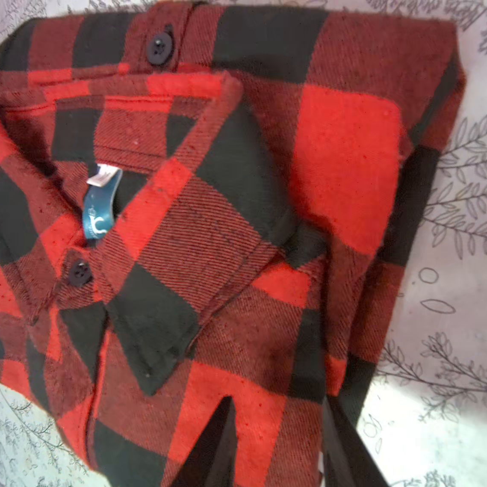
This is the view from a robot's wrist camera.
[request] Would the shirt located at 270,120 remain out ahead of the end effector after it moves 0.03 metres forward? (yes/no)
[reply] yes
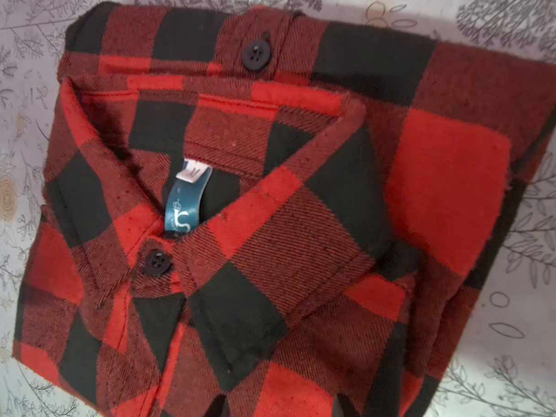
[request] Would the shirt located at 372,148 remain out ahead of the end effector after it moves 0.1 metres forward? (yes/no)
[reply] no
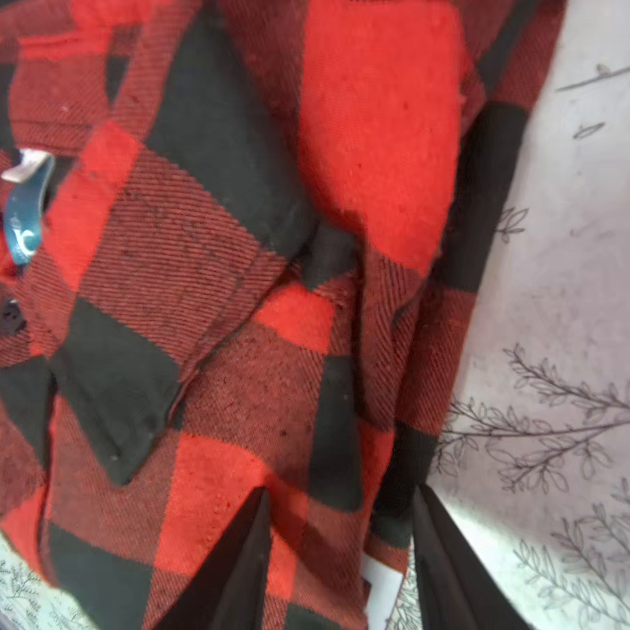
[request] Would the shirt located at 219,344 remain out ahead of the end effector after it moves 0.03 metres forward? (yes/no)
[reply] no
